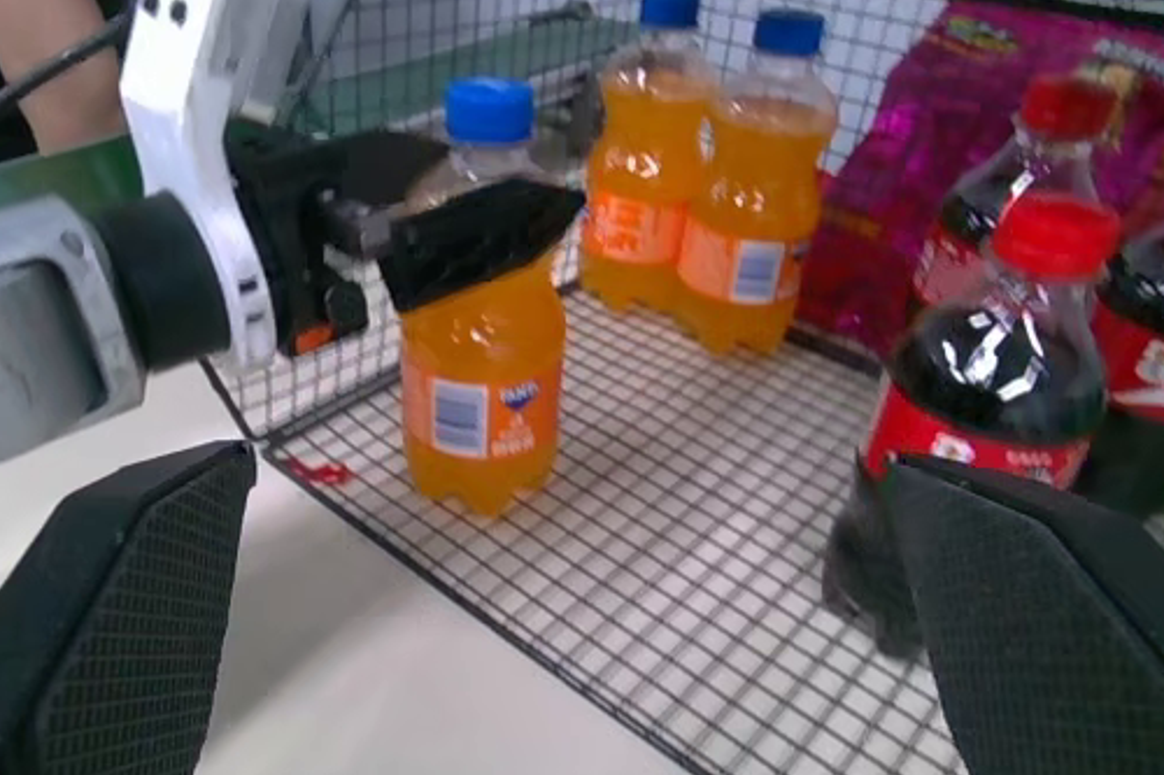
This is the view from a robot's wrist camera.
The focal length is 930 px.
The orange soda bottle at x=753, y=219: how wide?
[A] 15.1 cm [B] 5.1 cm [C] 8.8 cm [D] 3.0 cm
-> [B] 5.1 cm
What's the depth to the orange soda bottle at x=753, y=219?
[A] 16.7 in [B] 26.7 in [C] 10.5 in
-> [A] 16.7 in
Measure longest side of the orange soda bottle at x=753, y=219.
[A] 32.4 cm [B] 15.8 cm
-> [B] 15.8 cm
